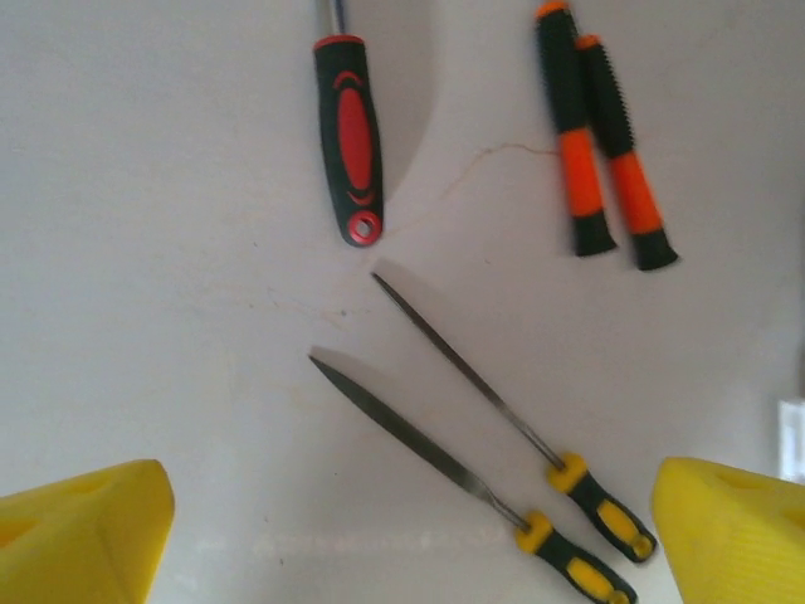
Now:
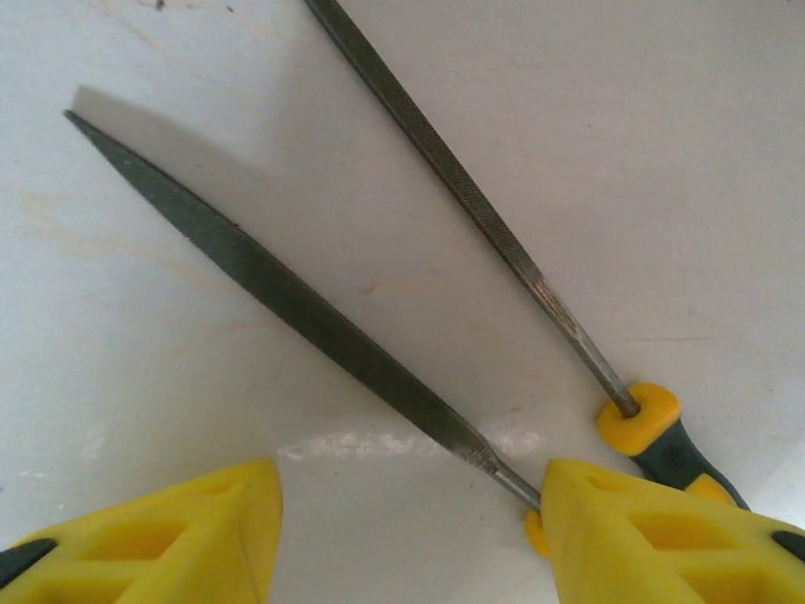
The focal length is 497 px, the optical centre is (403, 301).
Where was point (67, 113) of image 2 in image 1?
[309, 356]
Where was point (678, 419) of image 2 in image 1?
[587, 471]
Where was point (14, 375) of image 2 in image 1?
[281, 464]
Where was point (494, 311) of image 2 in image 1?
[485, 421]
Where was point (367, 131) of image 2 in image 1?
[423, 350]
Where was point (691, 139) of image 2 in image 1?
[569, 333]
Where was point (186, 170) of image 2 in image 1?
[352, 374]
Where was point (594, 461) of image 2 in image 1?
[549, 498]
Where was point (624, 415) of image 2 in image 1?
[558, 470]
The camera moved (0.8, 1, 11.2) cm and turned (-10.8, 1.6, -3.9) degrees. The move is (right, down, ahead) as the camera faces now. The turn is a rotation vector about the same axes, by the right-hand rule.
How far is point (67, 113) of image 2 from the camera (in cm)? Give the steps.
Match in image 1: (309, 356)
Lens distortion: small
With the camera's turn undone = (309, 356) rotated by (10.8, -1.6, 3.9) degrees = (294, 255)
Disparity in x = 294 - 67 = 227 px
Pixels from centre = 294 - 403 = -109 px
Depth = (focal length · move right - pixels from centre · move ahead) / disparity = (497 · 0.8 - (-109) · 11.2) / 227 = (397.6 - (-1220.8)) / 227 = 1618.4 / 227 = 7.1 cm
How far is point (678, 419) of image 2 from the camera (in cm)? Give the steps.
Match in image 1: (587, 471)
Lens distortion: small
With the camera's turn undone = (587, 471) rotated by (10.8, -1.6, 3.9) degrees = (555, 381)
Disparity in x = 555 - 678 = -123 px
Pixels from centre = 555 - 403 = 152 px
Depth = (focal length · move right - pixels from centre · move ahead) / disparity = (497 · 0.8 - 152 · 11.2) / (-123) = (397.6 - 1702.4) / (-123) = -1304.8 / (-123) = 10.6 cm
